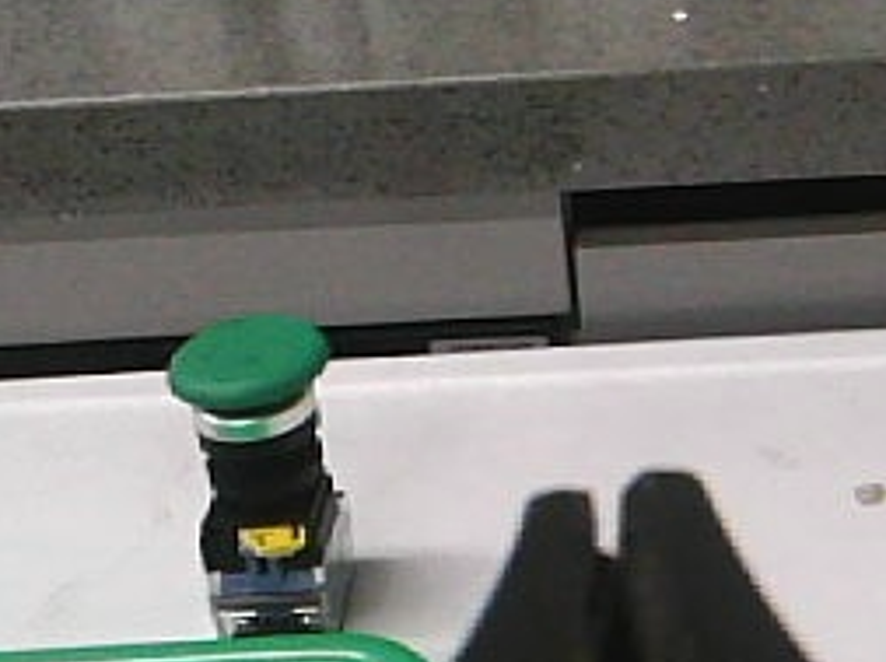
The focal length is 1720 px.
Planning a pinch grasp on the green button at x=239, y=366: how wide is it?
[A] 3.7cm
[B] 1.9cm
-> [A]
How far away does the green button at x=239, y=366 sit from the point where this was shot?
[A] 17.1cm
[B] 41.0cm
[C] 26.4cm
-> [B]
